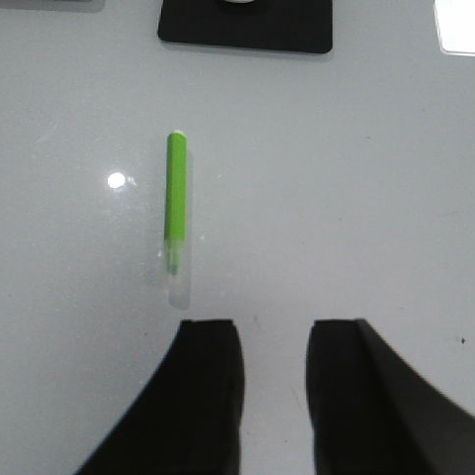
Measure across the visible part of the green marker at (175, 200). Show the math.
Physical span ~ 11.9 cm
Opposite edges: (174, 275), (177, 131)
Apparent span = sqrt((177 - 174)**2 + (275 - 131)**2) = 144 px
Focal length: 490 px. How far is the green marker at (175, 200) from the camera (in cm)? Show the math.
Depth = focal length * physical span / apparent span = 490 * 11.9 / 144 = 40.5 cm
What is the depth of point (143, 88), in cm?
43.3
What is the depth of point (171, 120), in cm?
42.1
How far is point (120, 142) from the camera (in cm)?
40.9
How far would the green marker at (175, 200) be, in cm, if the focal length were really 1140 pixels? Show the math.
Depth = focal length * physical span / apparent span = 1140 * 11.9 / 144 = 94.2 cm
